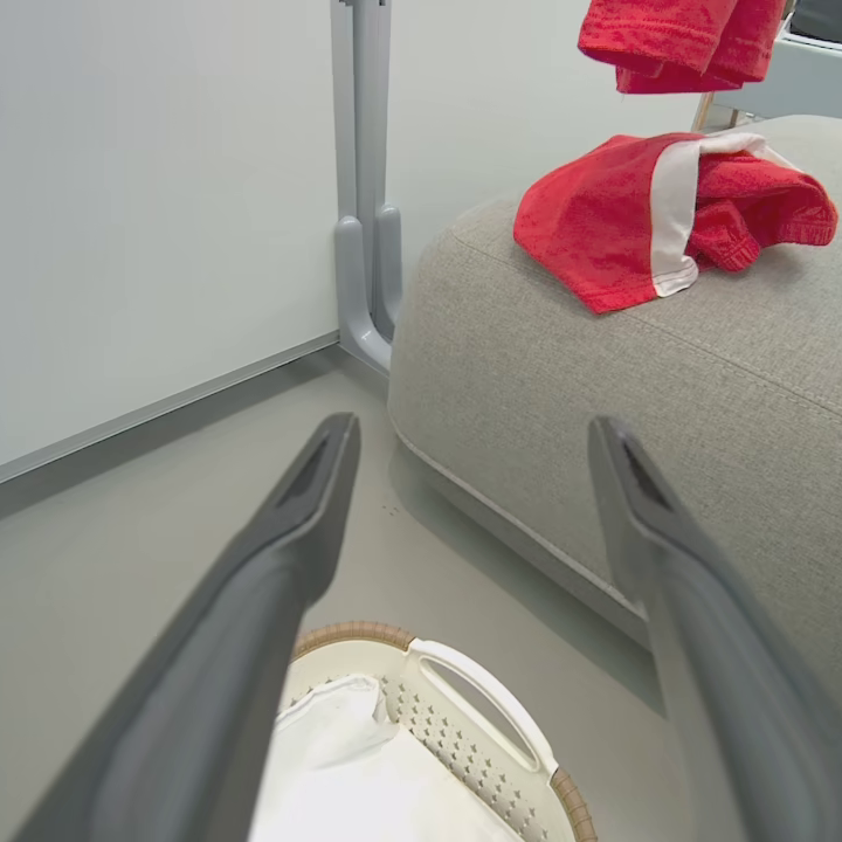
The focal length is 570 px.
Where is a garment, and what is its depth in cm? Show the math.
Location: (667, 206)
Edges: (528, 252), (792, 167)
Size in pixels = √((792 - 528)² + (252 - 167)²) = 277 px
Physical size ≈ 18.3 cm
Depth = focal length × physical size / size in pixels = 570 × 18.3 / 277 = 37.7 cm
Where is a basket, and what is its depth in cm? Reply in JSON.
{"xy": [505, 770], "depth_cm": 37.8}
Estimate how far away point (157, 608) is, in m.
0.554
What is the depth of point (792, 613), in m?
0.369
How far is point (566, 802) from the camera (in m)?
0.329
